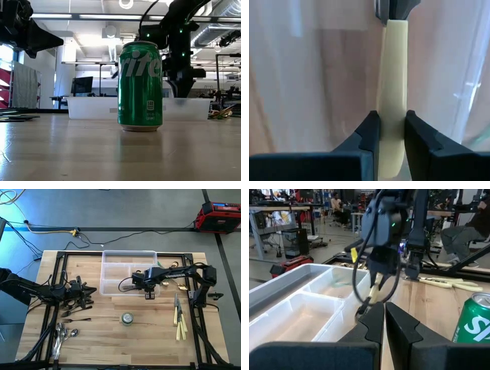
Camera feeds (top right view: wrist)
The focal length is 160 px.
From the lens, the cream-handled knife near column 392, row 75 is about 3.8 in away.
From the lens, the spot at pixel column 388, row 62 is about 3.8 in away.
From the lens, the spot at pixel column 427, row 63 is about 5.5 in away.
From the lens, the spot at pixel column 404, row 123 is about 3.7 in away.
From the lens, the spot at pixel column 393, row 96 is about 3.8 in away.
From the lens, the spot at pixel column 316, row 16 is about 4.5 in away.
